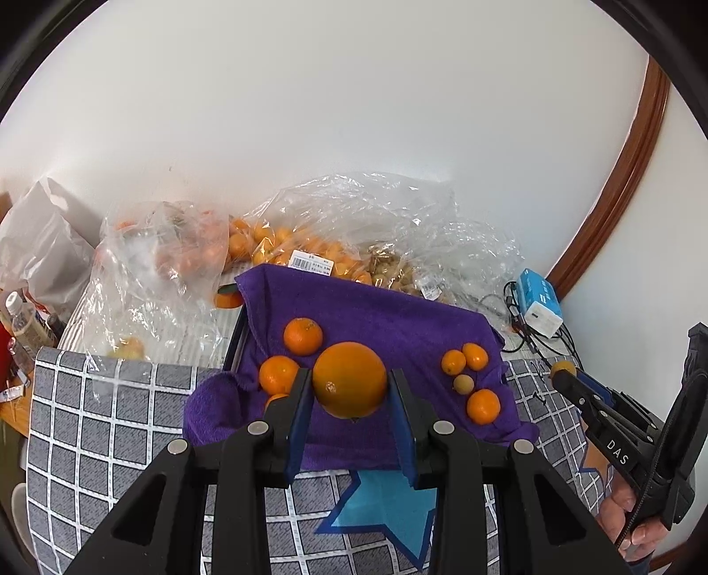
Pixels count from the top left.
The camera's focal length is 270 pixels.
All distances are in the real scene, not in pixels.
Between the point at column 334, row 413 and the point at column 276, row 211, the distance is 29.6 cm.
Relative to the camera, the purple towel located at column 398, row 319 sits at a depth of 36.0 cm.
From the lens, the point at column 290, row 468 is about 6.8 cm away.
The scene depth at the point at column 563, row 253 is 54.1 cm.
